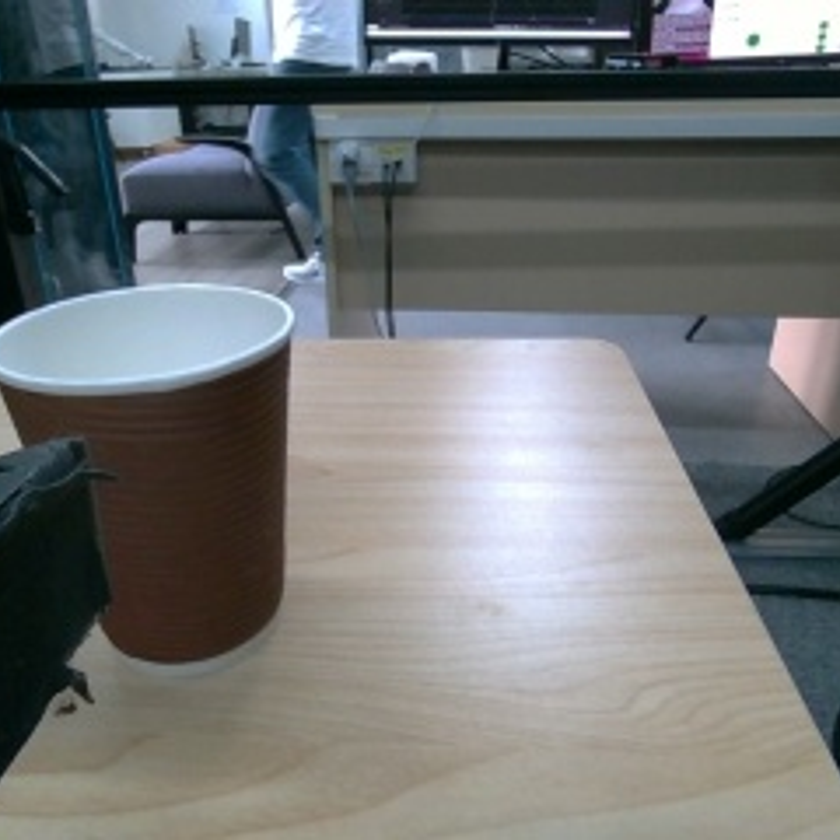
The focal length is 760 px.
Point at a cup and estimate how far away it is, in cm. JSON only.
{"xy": [183, 411], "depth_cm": 19.6}
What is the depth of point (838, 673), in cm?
111.9
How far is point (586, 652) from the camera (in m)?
0.255
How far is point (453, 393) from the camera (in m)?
0.446
